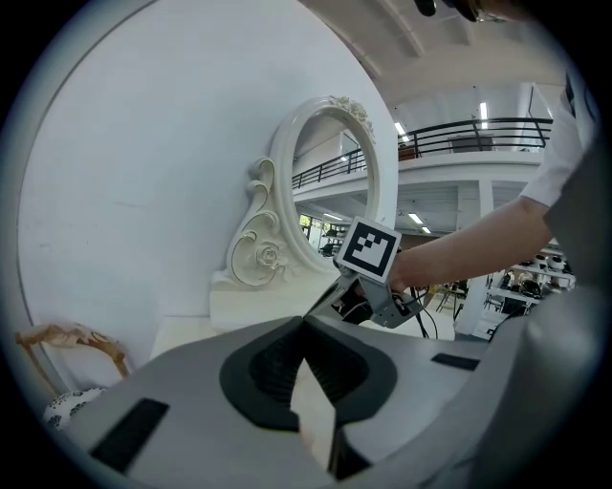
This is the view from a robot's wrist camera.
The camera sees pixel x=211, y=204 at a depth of 11.8 inches.
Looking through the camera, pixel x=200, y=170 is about 10.7 inches away.
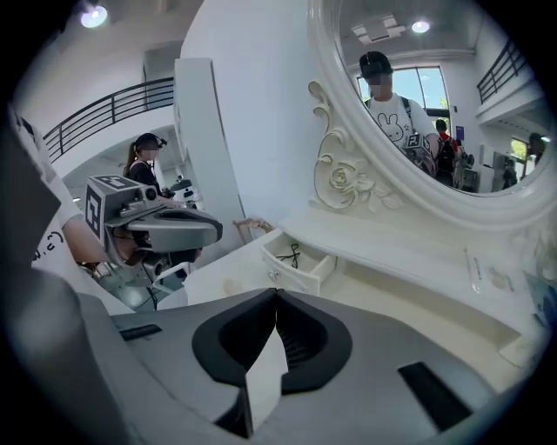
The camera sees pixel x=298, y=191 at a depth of 18.3 inches.
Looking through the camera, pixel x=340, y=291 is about 8.9 inches away.
